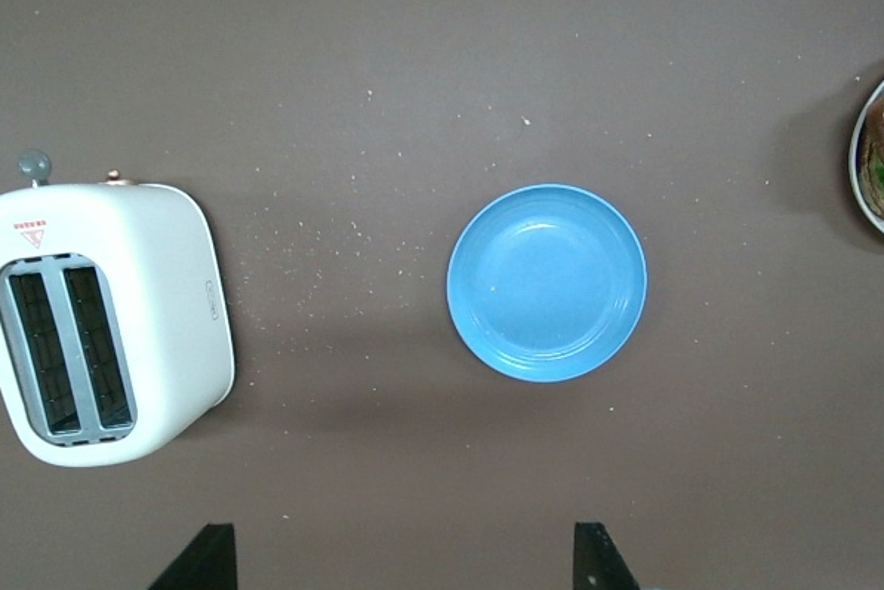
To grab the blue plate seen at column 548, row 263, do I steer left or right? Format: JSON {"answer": "right"}
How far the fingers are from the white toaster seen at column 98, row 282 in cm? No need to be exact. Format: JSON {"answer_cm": 37}
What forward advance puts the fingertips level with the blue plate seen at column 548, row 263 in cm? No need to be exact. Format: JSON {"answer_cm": 43}
